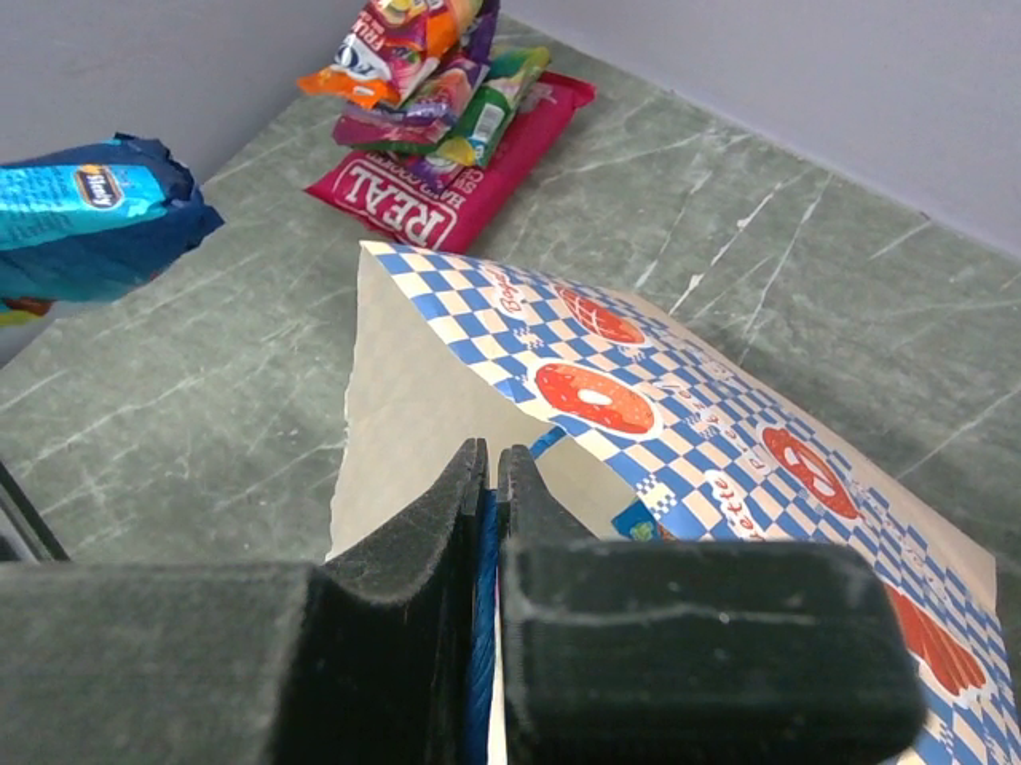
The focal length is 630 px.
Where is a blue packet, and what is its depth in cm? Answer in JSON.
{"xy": [101, 215], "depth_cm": 27.6}
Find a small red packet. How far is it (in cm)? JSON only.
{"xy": [370, 187], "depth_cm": 58.7}
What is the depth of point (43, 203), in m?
0.27
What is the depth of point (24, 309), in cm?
30.8
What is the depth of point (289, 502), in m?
0.53
